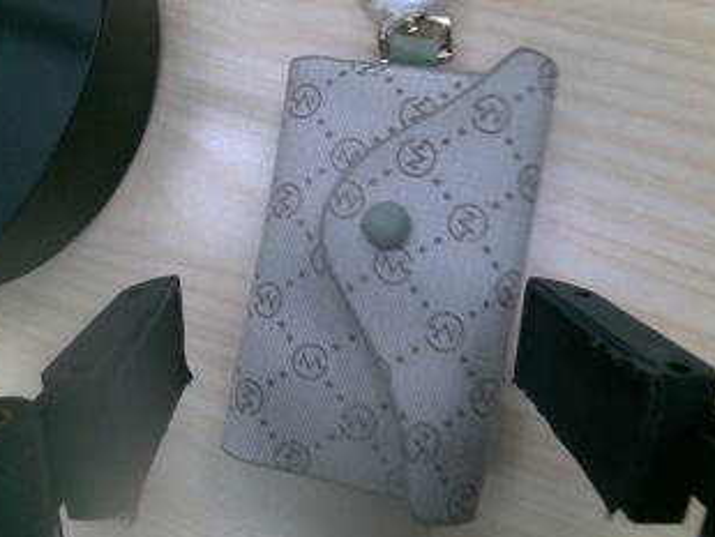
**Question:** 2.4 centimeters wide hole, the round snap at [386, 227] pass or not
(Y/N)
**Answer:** Y

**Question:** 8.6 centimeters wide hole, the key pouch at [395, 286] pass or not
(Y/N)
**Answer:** Y

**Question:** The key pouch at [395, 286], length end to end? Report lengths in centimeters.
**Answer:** 9.8 centimeters

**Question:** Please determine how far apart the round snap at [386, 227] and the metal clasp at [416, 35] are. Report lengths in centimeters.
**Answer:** 5.6 centimeters

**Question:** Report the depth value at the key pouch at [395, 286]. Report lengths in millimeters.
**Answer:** 109 millimeters

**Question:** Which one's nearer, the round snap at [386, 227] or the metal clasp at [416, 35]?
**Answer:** the round snap

